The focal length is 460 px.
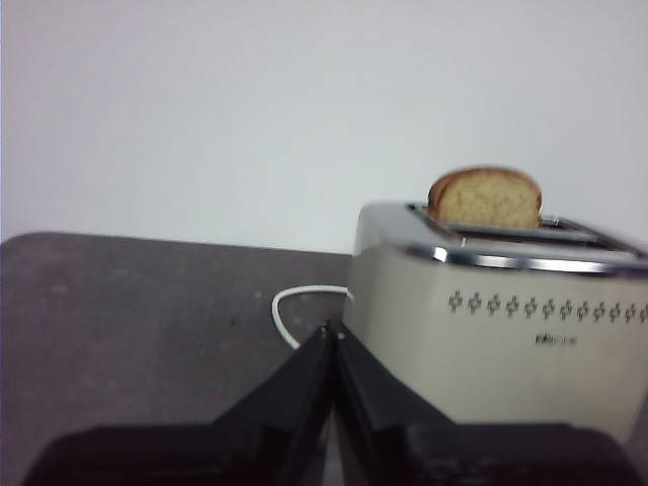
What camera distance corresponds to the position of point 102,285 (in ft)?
1.980

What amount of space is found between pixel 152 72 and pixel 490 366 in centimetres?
63.4

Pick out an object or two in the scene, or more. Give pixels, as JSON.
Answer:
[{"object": "thin white cord", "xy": [274, 308]}]

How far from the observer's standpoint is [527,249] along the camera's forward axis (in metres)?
0.322

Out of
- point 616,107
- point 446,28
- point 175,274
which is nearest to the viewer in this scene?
point 175,274

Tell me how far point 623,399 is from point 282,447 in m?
0.395

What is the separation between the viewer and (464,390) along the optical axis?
0.339 meters

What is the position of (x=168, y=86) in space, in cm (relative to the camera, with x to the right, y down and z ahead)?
(-24.9, -24.1, 70.7)

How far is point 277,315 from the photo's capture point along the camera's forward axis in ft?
1.884

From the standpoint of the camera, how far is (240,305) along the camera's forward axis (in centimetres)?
60.0

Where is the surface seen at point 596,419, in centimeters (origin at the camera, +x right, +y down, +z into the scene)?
(21.2, 14.1, 36.9)

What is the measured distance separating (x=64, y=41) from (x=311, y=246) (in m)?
0.495

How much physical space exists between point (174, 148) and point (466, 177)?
1.685 ft

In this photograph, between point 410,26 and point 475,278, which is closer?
point 475,278

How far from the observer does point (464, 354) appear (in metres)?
0.328

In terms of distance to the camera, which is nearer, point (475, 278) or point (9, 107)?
point (475, 278)

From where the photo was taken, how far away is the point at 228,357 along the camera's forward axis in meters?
0.481

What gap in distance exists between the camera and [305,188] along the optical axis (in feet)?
2.612
